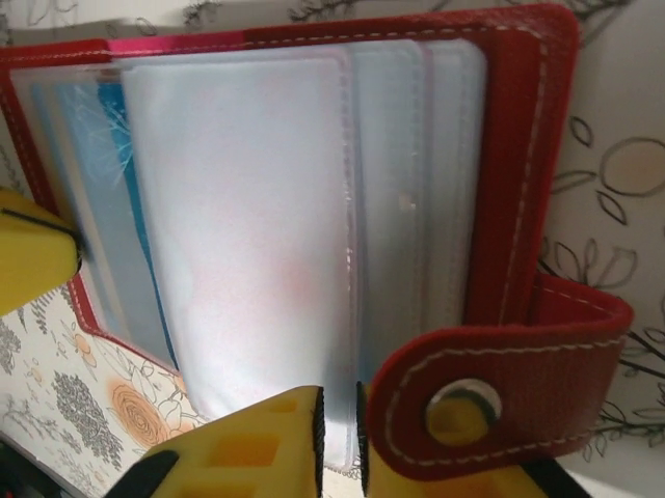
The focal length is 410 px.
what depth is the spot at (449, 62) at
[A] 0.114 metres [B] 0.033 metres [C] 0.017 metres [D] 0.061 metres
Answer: [D]
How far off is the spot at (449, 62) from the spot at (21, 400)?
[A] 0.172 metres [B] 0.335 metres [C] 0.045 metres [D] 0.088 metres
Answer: [B]
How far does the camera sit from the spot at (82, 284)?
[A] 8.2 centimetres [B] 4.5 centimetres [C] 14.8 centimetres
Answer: [C]
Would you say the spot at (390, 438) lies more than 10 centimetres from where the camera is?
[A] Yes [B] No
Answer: [B]
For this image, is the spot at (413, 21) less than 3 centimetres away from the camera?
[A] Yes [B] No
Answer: [B]
